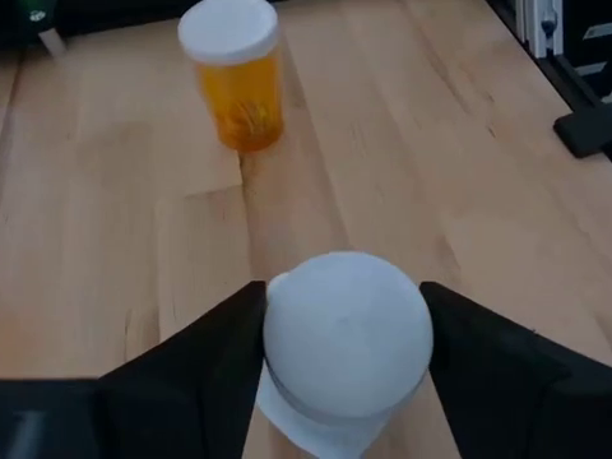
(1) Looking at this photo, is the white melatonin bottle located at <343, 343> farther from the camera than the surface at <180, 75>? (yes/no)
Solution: No.
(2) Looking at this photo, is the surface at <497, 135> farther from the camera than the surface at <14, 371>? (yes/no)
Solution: Yes.
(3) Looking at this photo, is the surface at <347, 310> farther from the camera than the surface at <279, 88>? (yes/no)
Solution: No.
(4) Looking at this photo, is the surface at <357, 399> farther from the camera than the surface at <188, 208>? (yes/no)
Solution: No.
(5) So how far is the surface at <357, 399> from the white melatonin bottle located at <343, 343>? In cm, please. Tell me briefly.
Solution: approx 1.2 centimetres
